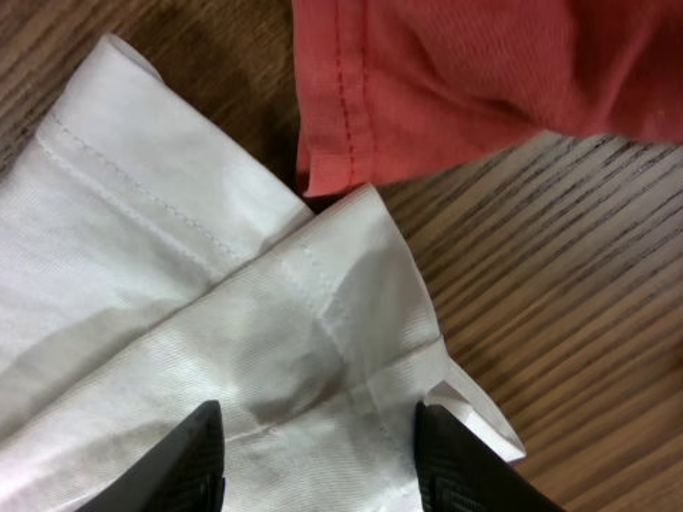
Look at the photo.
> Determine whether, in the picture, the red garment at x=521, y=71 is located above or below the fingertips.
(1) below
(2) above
(2) above
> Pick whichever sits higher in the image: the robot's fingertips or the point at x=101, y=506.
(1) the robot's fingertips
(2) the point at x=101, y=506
(1) the robot's fingertips
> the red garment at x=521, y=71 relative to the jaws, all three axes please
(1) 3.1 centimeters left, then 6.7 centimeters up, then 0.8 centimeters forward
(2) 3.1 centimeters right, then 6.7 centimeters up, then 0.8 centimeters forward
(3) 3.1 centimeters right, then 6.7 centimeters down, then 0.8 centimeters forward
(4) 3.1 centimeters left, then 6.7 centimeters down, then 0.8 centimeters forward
(2) 3.1 centimeters right, then 6.7 centimeters up, then 0.8 centimeters forward
